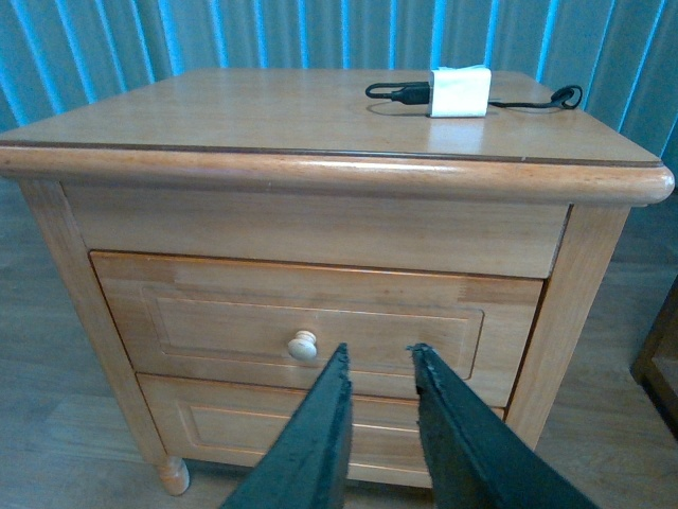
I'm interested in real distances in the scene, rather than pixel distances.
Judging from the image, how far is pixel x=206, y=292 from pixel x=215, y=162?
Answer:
127 millimetres.
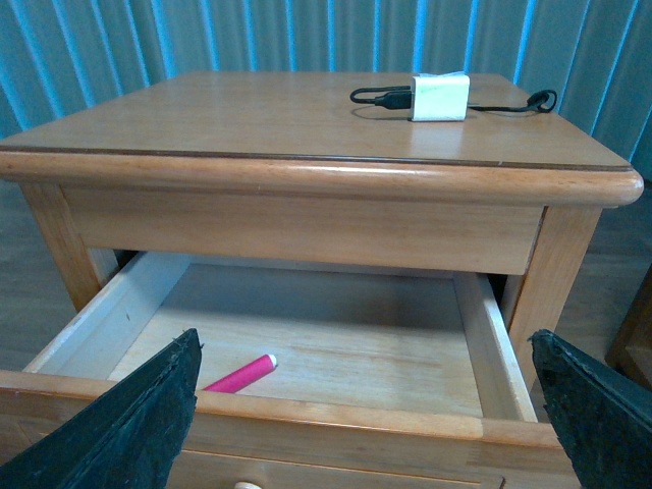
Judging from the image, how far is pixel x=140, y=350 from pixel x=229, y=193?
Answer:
213 millimetres.
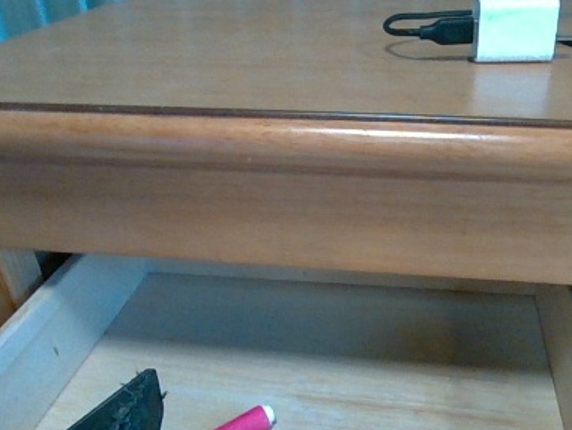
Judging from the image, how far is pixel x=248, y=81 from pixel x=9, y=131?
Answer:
125 millimetres.
